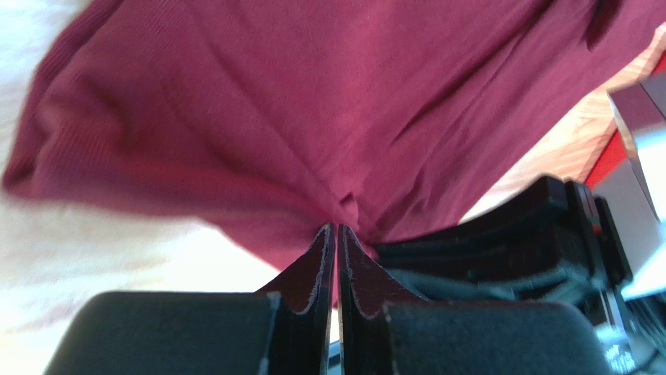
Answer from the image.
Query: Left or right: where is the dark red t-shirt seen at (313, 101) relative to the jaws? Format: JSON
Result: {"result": "left"}
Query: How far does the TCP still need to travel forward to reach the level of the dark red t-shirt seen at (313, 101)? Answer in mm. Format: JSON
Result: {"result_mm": 44}
